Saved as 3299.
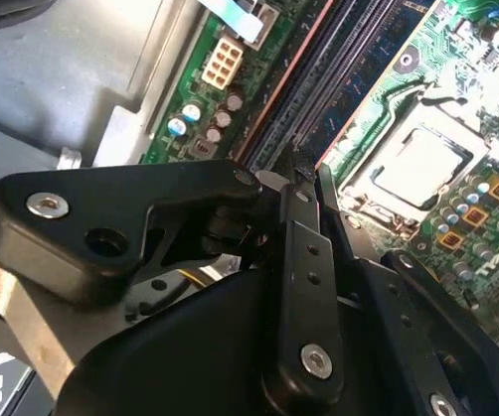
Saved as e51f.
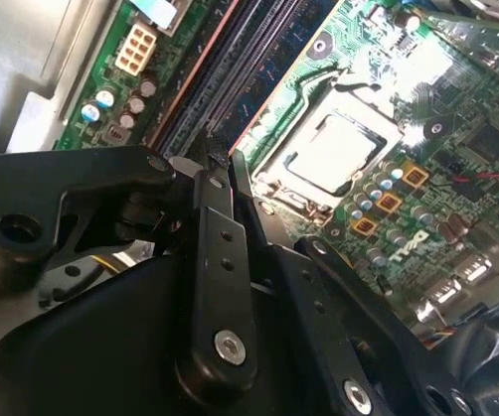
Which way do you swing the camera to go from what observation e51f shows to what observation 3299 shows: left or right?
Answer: Left.
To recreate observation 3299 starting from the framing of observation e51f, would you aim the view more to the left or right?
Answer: Left.
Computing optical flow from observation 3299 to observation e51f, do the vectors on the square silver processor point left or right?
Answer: Left.
